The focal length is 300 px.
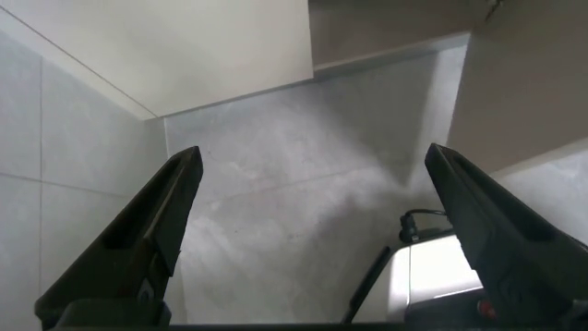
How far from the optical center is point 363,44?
0.698 meters

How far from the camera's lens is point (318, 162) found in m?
0.793

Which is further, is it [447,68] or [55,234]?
[447,68]

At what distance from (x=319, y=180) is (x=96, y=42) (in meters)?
0.544

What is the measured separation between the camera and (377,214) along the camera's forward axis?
75.1cm

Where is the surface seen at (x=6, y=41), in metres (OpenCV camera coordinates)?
(-0.413, -0.179, 0.429)

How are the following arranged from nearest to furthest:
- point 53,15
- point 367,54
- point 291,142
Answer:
1. point 53,15
2. point 367,54
3. point 291,142

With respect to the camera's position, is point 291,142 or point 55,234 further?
point 291,142

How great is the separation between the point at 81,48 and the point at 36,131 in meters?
0.152

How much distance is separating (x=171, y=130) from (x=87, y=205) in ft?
1.246

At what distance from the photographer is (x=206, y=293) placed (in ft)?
2.453

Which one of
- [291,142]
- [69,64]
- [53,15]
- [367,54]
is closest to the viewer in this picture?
[53,15]

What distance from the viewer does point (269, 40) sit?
56.8 centimetres

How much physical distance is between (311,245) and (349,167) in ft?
0.724

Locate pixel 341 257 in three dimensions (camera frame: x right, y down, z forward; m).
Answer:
(0.118, 0.228, 0.740)

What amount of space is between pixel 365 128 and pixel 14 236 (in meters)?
0.717

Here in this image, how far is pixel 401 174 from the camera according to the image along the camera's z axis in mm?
764

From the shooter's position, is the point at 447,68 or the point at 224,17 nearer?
the point at 224,17

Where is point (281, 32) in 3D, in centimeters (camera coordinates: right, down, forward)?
(-2.3, -24.5, 55.6)

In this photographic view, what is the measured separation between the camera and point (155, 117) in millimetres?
810

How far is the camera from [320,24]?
28.45 inches

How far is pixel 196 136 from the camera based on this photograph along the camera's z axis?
840 millimetres

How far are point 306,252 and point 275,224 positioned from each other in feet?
0.351
